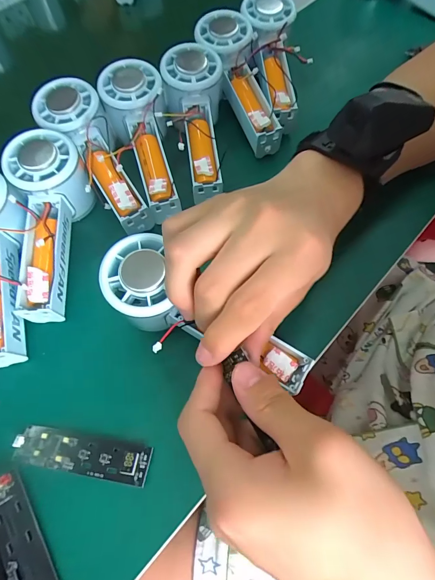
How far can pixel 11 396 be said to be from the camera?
237mm

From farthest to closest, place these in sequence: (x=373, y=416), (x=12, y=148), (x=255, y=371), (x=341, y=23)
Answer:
(x=341, y=23) → (x=373, y=416) → (x=12, y=148) → (x=255, y=371)

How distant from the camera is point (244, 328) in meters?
0.17

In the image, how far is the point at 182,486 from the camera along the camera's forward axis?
0.21m

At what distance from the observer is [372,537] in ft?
0.40

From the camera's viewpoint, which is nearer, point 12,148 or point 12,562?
point 12,562

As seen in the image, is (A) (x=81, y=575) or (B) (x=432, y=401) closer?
(A) (x=81, y=575)

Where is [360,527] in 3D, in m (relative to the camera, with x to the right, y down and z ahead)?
(0.054, 0.089, 0.122)

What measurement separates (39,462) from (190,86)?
12.55 inches

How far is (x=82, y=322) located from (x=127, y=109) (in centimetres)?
18.9

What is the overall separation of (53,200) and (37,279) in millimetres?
67

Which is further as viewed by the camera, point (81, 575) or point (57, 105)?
point (57, 105)

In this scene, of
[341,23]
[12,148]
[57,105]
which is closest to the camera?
[12,148]

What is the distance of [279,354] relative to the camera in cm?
21.5

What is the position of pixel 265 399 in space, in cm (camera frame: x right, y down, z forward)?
(2.4, 5.4, 16.1)

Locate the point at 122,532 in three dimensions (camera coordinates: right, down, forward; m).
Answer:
(-0.058, 0.149, 0.200)

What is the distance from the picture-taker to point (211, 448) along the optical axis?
148 mm

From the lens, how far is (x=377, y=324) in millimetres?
400

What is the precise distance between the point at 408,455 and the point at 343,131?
0.30m

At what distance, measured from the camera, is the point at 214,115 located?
333 millimetres

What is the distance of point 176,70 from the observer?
0.29 m

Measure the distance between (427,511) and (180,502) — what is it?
251 mm

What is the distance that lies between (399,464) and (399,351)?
0.406 feet
